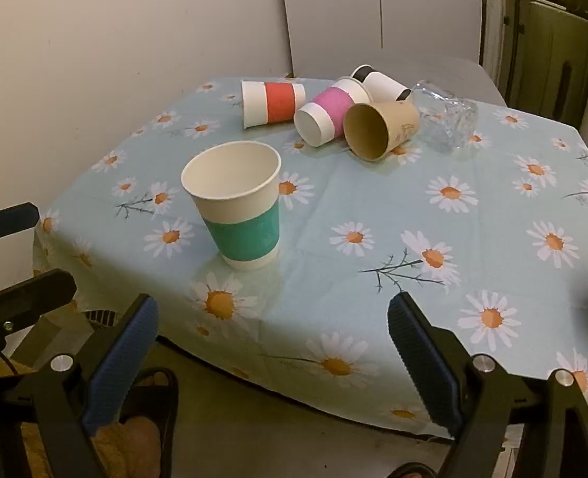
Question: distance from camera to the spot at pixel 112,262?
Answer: about 11.9 inches

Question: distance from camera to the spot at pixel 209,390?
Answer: about 23.4 inches

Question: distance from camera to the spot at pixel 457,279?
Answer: about 9.7 inches

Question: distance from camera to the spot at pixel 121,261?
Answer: about 11.7 inches

